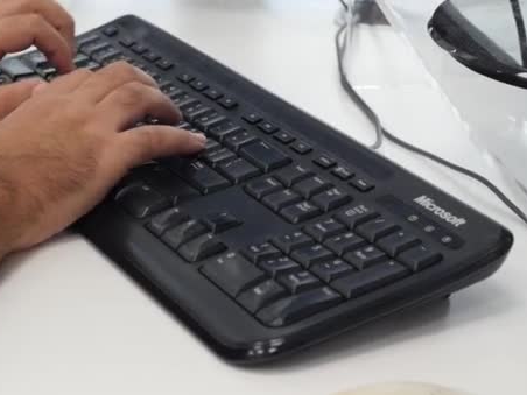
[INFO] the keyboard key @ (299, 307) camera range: 66 centimetres
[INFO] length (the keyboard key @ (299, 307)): 4 centimetres
